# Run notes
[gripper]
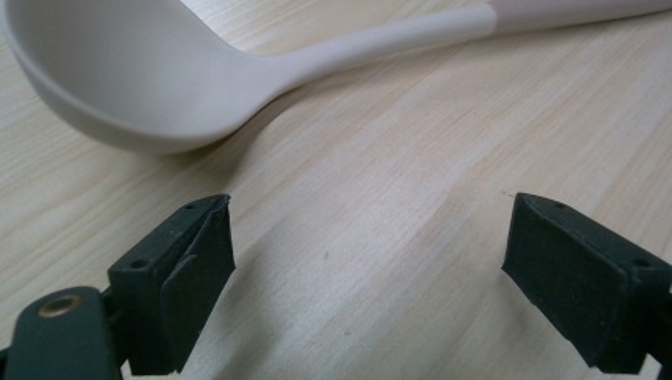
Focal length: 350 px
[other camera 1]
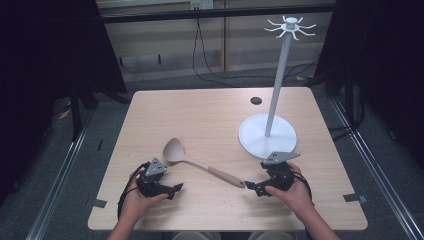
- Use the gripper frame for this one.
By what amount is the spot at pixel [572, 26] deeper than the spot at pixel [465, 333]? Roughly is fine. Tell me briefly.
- 63mm more distance.
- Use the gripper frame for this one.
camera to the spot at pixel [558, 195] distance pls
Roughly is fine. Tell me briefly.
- Close to 123mm.
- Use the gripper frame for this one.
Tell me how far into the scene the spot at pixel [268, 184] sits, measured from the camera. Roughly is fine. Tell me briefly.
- About 130mm.
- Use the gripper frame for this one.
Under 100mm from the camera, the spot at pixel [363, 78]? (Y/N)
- N.
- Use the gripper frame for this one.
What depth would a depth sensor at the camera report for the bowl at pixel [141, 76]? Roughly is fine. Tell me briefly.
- Approximately 122mm.
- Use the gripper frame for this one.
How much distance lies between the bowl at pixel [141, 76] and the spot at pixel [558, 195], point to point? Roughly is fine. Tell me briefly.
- About 155mm.
